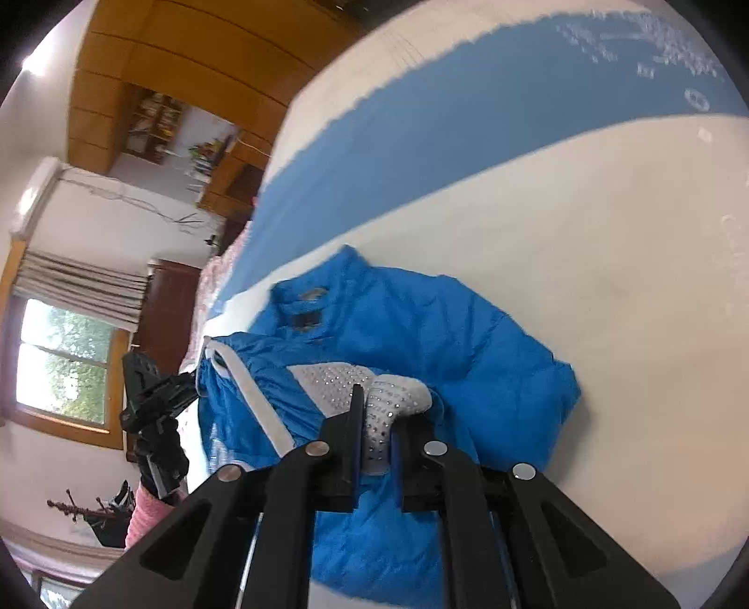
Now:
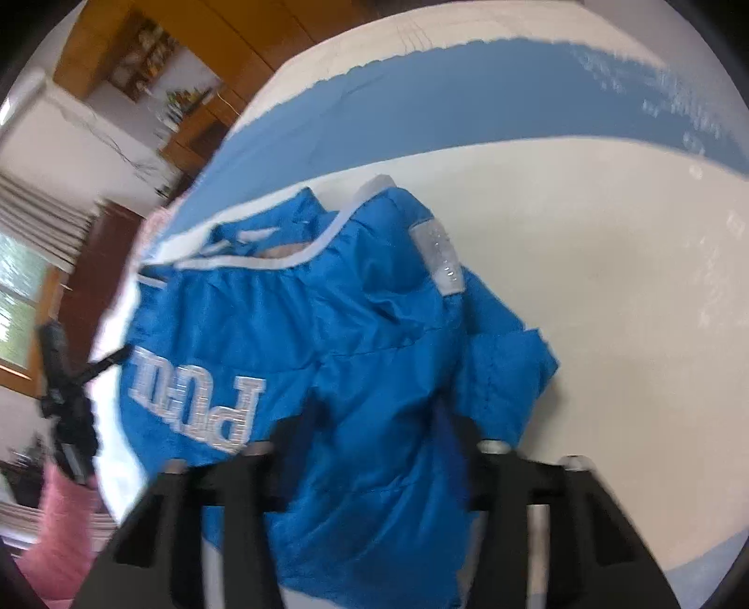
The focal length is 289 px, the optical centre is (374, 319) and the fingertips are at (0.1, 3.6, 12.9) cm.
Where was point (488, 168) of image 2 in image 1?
[504, 195]
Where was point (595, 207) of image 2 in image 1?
[613, 214]
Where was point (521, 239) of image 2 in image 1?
[545, 267]
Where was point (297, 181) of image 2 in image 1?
[337, 236]
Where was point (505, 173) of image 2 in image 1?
[520, 197]
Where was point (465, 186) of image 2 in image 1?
[484, 220]
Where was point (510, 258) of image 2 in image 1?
[537, 289]
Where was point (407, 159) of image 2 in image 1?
[428, 199]
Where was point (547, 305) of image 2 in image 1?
[576, 327]
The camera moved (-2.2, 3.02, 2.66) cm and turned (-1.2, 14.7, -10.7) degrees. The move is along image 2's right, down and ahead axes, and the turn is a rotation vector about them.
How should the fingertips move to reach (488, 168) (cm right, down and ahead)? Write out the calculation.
Same point in image 1: (504, 195)
Lens distortion: too large to triangulate
Depth ≈ 18.9 cm
Right of the camera ≈ 8.9 cm
Down from the camera ≈ -11.7 cm
From the fingertips = (right, down, depth) - fingertips = (8.9, -11.7, 18.9) - (0.1, 3.6, 12.9) = (8.8, -15.3, 6.0) cm
Would closing now pinch that exact spot? no
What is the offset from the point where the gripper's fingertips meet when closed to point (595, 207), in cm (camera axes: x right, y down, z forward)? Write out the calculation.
Same point in image 1: (613, 214)
Lens distortion: large, but it has little effect on this depth
With the camera's turn undone = (613, 214) rotated by (1.2, -14.7, 10.7) degrees = (522, 257)
Shift in x = 522 - 595 = -73 px
Pixels from centre = 522 - 374 = 148 px
Depth = (focal length × move right - pixels from centre × move ahead) / shift = (289 × (-2.2) - 148 × 2.66) / (-73) = (-635.8 - 393.68) / (-73) = -1029.48 / (-73) = 14.1 cm
Right of the camera ≈ 14.9 cm
Down from the camera ≈ -7.6 cm
From the fingertips = (right, down, depth) - fingertips = (14.9, -7.6, 14.1) - (0.1, 3.6, 12.9) = (14.8, -11.2, 1.2) cm
Would closing now pinch that exact spot? no
